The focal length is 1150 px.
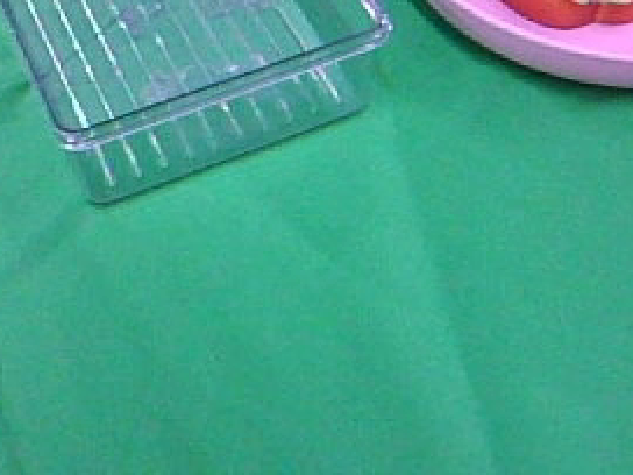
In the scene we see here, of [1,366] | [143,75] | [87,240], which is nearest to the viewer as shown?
[1,366]

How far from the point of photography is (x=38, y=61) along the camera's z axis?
0.43m

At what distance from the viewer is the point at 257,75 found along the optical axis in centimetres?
41.5

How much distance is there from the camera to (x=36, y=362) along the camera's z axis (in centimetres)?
40.1

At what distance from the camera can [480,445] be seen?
0.39m

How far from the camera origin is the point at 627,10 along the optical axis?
48.0 centimetres

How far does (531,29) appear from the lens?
485mm

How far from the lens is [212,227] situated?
0.43 meters

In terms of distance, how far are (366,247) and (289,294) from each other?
0.04 metres

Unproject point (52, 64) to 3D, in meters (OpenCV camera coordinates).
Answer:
(-0.113, -0.074, 0.481)

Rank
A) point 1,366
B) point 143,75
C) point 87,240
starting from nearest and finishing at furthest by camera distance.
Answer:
1. point 1,366
2. point 87,240
3. point 143,75

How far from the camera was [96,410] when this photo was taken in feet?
1.28

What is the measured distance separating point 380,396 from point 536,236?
0.09m

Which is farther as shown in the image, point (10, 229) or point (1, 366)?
point (10, 229)

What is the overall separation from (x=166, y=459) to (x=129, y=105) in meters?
0.15

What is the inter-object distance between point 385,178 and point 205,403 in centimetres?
11.6

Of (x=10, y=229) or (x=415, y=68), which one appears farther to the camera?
(x=415, y=68)

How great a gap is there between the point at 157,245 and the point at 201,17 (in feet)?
0.40

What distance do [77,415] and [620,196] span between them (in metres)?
0.22

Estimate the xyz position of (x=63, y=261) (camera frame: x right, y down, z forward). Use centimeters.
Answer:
(-9.4, 0.9, 42.5)

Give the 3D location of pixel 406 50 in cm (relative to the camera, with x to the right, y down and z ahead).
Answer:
(3.8, -8.0, 48.7)

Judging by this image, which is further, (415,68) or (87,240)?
(415,68)

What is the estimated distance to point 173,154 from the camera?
1.425 ft
